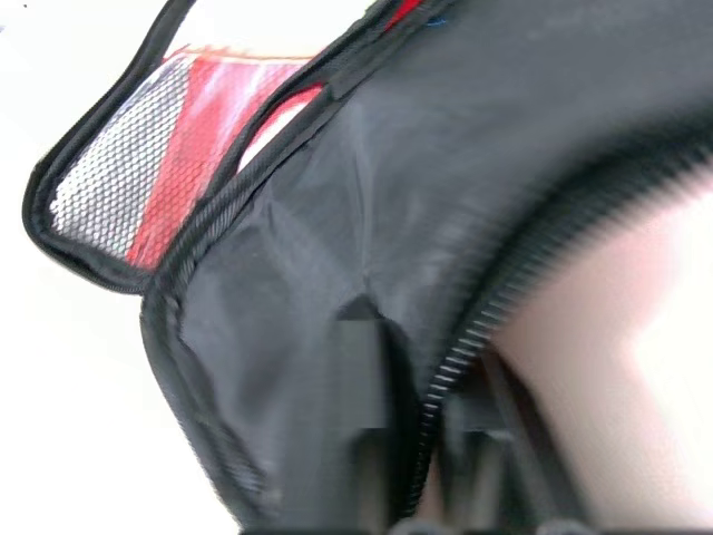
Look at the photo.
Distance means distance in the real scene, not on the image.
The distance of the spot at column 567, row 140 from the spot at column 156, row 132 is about 15.8 cm.
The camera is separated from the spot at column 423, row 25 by 16.9 cm.
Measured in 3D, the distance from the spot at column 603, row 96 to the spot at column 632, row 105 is 1.0 cm.
